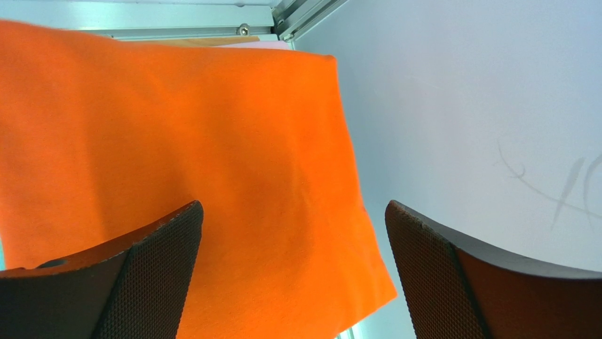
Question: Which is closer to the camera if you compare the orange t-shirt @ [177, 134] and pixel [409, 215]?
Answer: Pixel [409, 215]

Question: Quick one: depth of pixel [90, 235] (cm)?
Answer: 14.6 cm

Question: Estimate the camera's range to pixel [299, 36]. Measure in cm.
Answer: 33.5 cm

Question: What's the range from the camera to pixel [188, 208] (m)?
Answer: 0.130 m

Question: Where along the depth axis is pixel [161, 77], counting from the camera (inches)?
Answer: 6.9 in

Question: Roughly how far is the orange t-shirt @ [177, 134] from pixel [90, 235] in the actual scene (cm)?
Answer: 6.7 cm

